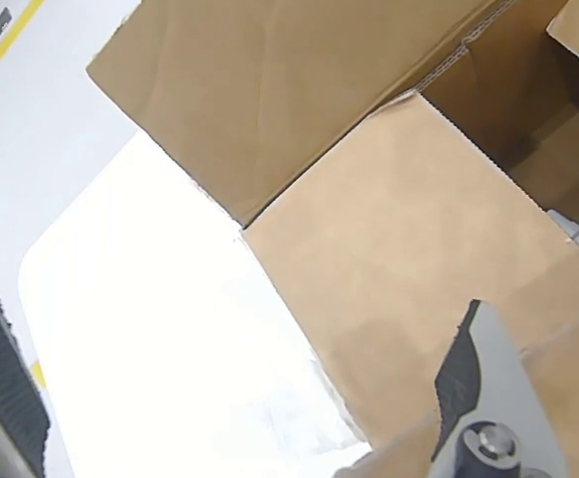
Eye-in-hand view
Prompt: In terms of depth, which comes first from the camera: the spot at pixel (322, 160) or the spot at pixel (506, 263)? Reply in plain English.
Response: Between the spot at pixel (322, 160) and the spot at pixel (506, 263), the one that comes first in depth is the spot at pixel (506, 263).

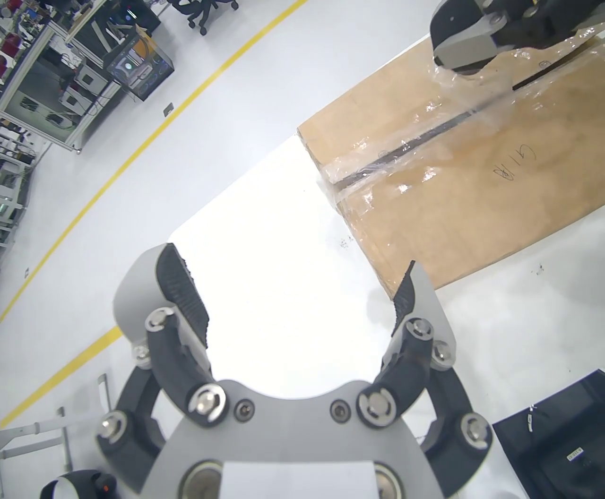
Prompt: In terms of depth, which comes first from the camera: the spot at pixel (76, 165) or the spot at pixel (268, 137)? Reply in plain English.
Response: Between the spot at pixel (76, 165) and the spot at pixel (268, 137), the one that comes first in depth is the spot at pixel (268, 137).

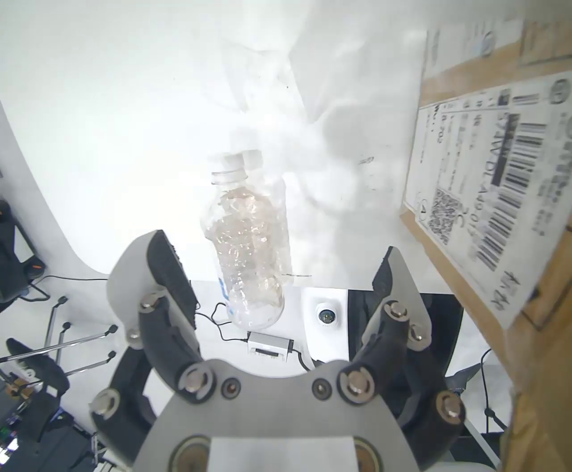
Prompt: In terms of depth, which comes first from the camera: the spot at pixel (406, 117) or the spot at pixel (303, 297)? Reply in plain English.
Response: Between the spot at pixel (406, 117) and the spot at pixel (303, 297), the one that comes first in depth is the spot at pixel (406, 117).

